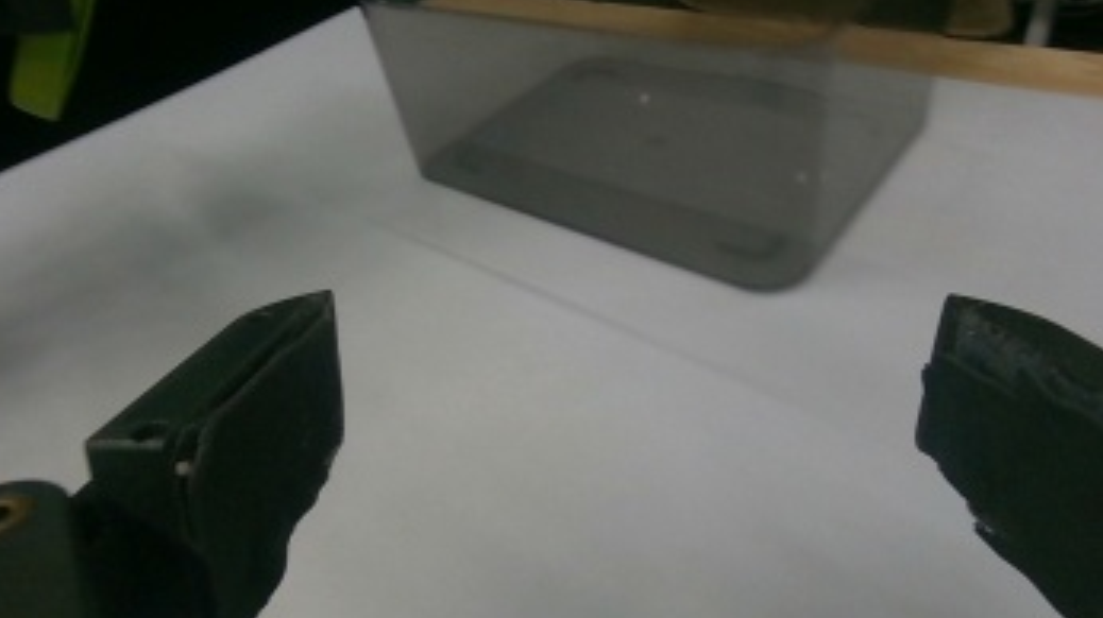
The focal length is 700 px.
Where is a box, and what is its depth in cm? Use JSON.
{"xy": [693, 132], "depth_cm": 24.3}
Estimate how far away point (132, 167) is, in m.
0.46
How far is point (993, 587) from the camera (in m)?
0.17
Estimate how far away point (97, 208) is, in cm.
42.2
